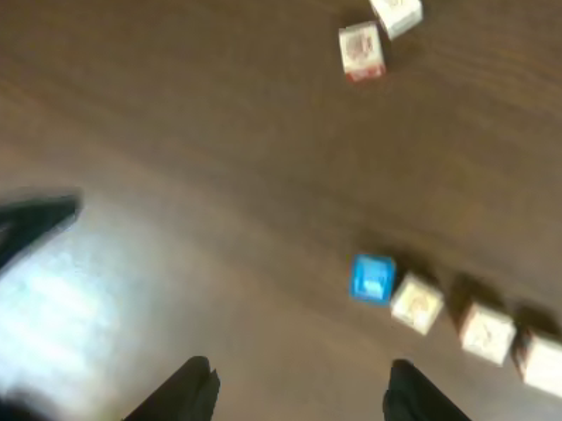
- In the real world, how wide is the blue block at column 374, row 279?
A) 34 mm
B) 21 mm
- A)
- how far away is the blue block at column 374, row 279 from the camera in this shot
A) 173 mm
B) 345 mm
C) 1364 mm
D) 686 mm
- B)
